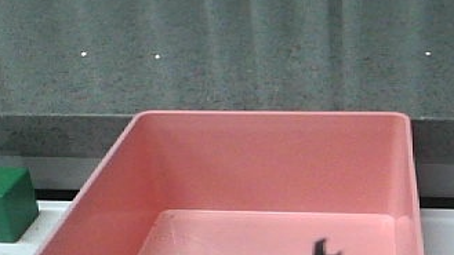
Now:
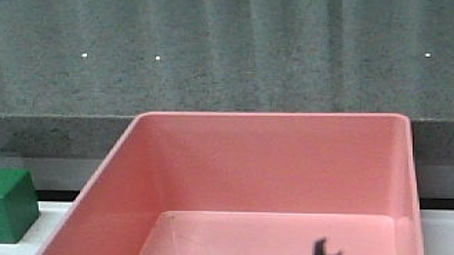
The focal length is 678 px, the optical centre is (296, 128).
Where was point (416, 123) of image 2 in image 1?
[416, 122]
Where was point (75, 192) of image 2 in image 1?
[74, 191]
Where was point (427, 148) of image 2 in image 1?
[427, 146]
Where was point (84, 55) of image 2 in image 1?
[84, 54]
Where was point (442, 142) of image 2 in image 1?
[442, 141]
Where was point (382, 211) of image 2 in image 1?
[382, 210]
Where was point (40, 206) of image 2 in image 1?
[39, 205]
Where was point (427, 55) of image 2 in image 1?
[427, 54]
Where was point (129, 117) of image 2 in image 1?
[128, 116]
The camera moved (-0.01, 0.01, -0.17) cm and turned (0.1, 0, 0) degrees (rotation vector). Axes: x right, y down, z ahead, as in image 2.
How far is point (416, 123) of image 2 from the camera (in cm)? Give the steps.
Same point in image 1: (416, 122)
Lens distortion: small
Corrected for the turn = (416, 122) rotated by (-0.1, 0, 0) degrees = (416, 123)
Disparity in x = 416 - 416 = 0 px, too small to triangulate
Estimated depth ~ 59.9 cm
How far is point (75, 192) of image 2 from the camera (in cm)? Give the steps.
Same point in image 1: (74, 191)
Lens distortion: small
Corrected for the turn = (74, 191) rotated by (-0.1, 0, 0) degrees = (74, 192)
Disparity in x = 74 - 75 = -1 px, too small to triangulate
Estimated depth ~ 66.8 cm
